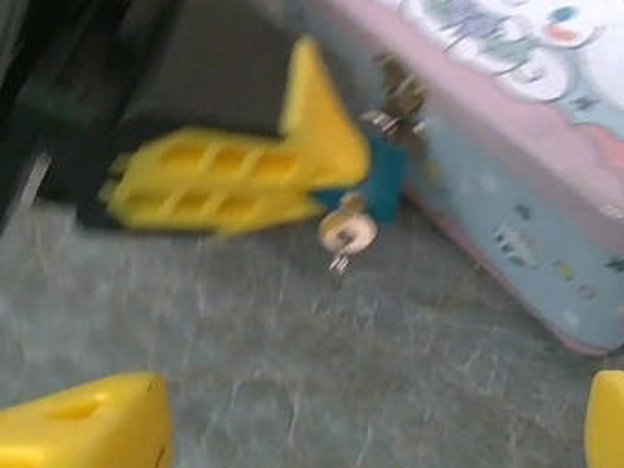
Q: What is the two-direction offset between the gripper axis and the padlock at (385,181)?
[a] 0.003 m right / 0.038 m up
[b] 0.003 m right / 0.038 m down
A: [b]
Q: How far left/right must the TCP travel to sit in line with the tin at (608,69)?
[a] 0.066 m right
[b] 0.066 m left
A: [a]
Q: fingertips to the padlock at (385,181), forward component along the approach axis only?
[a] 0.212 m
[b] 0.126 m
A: [b]
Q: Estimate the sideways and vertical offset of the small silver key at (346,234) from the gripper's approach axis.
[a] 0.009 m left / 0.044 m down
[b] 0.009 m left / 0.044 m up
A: [a]
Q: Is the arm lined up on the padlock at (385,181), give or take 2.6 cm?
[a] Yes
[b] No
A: [b]
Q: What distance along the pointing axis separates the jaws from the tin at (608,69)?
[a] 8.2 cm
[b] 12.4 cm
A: [b]
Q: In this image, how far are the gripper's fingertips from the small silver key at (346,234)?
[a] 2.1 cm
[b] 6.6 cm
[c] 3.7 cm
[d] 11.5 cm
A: [d]
